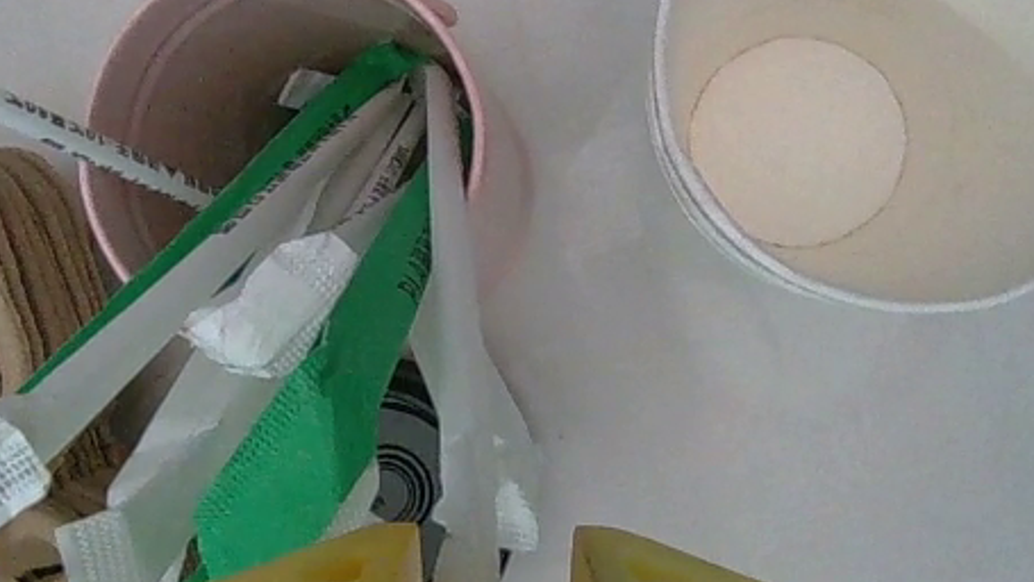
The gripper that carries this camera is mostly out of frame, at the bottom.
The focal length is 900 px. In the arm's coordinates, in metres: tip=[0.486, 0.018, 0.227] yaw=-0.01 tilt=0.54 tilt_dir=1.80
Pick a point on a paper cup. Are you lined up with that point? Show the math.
Paper cup: at (921, 87)
Going straight down, the gripper lands at: (503, 553)
Gap right in the picture ≈ 0.092 m
Gap up in the picture ≈ 0.085 m
Picture right, in the arm's axes = (cos(yaw), sin(yaw)) = (cos(-0.01), sin(-0.01)) = (1.000, -0.010)
Picture up, in the arm's axes = (-sin(yaw), cos(yaw)) = (0.010, 1.000)
Move = gap right × picture right + gap up × picture up = 0.092 × (1.000, -0.010) + 0.085 × (0.010, 1.000) = (0.093, 0.084) m
New position = tip + move = (0.486, 0.018) + (0.093, 0.084) = (0.579, 0.102) m
Distance to move = √(0.093² + 0.084²) = 0.125 m
Lined up (within 0.02 m)? 0.125 ≥ 0.02, so no
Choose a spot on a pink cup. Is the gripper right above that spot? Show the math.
Pink cup: at (198, 67)
Going straight down, the gripper lands at: (503, 553)
Gap right in the picture ≈ -0.097 m
Gap up in the picture ≈ 0.089 m
Picture right, in the arm's axes = (cos(yaw), sin(yaw)) = (cos(-0.01), sin(-0.01)) = (1.000, -0.010)
Picture up, in the arm's axes = (-sin(yaw), cos(yaw)) = (0.010, 1.000)
Move = gap right × picture right + gap up × picture up = -0.097 × (1.000, -0.010) + 0.089 × (0.010, 1.000) = (-0.096, 0.090) m
New position = tip + move = (0.486, 0.018) + (-0.096, 0.090) = (0.390, 0.108) m
Distance to move = √((-0.096)² + 0.090²) = 0.132 m
Lined up (within 0.02 m)? 0.132 ≥ 0.02, so no
